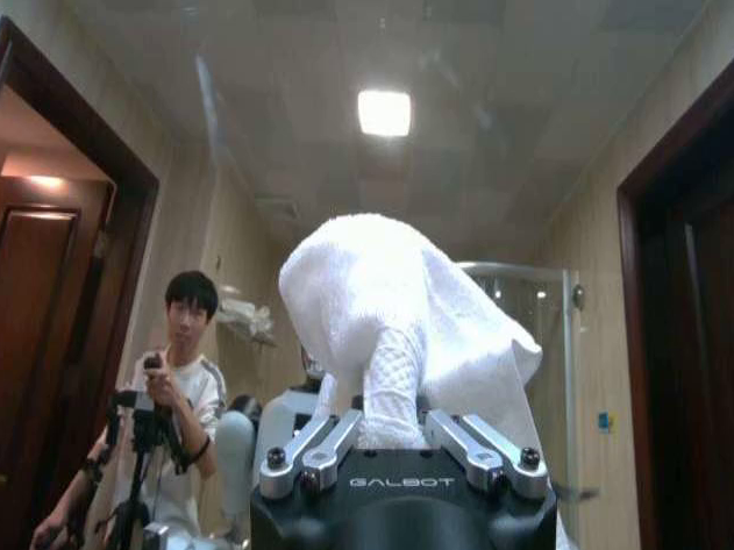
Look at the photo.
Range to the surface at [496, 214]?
Around 7.6 ft.
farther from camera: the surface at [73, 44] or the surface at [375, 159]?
The surface at [375, 159].
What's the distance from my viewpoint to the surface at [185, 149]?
Around 6.9 ft.
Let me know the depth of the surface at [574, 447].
Around 5.8 ft.
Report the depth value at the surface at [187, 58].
Around 5.3 ft.
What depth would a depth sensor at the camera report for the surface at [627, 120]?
Around 5.2 ft.
